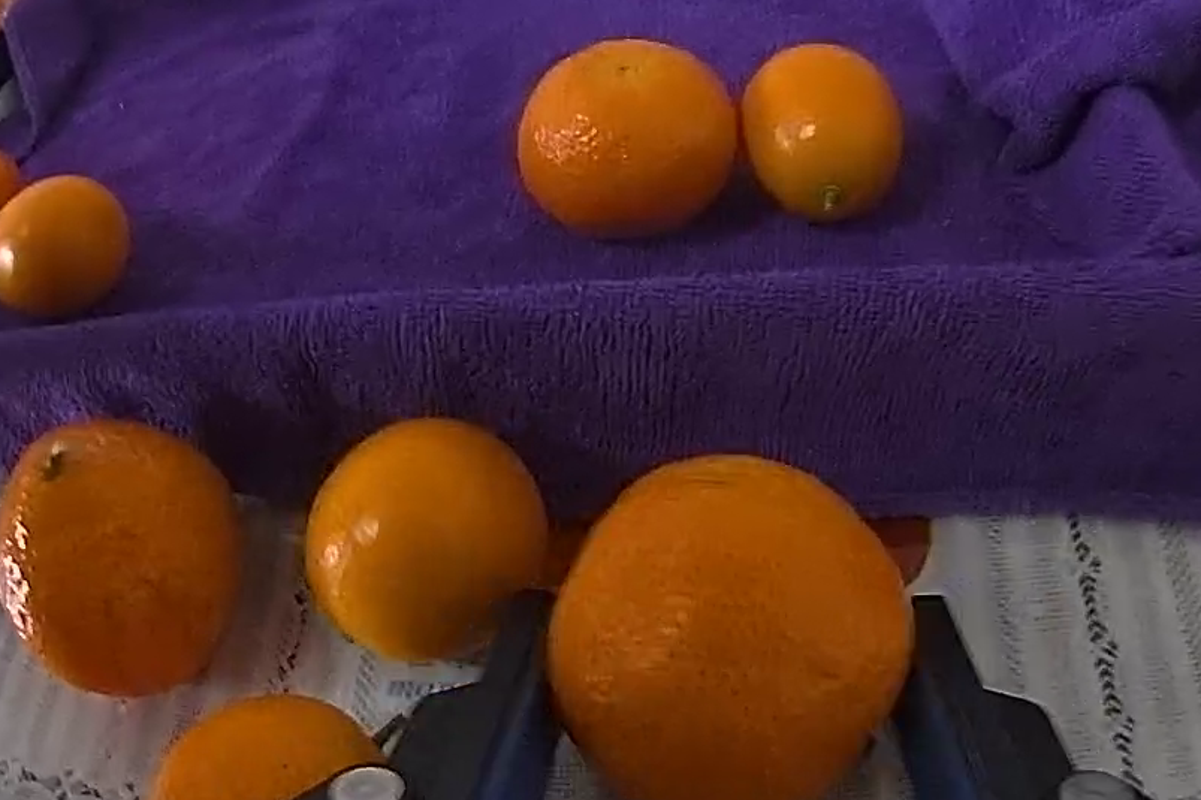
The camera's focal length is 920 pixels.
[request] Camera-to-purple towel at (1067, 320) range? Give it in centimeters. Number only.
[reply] 11.9
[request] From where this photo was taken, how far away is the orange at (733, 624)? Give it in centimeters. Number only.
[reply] 9.0
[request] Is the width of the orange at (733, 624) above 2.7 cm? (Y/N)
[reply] Y
